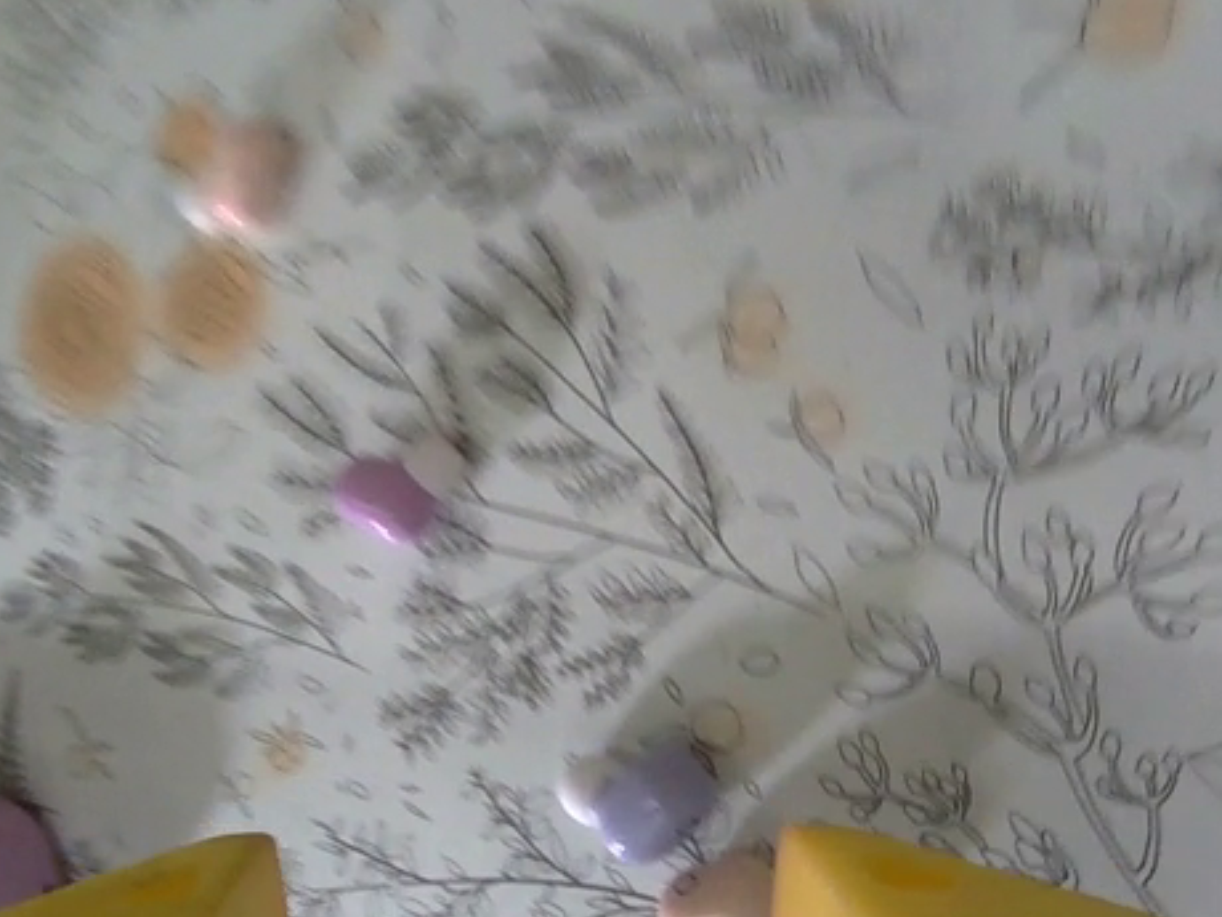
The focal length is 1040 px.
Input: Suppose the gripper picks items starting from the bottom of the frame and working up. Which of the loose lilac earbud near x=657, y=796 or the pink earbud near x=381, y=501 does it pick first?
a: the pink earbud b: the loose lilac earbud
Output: b
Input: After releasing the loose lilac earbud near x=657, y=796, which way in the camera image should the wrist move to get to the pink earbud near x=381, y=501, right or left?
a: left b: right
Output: a
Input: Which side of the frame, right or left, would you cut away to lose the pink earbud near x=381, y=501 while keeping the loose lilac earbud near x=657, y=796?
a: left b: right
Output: a
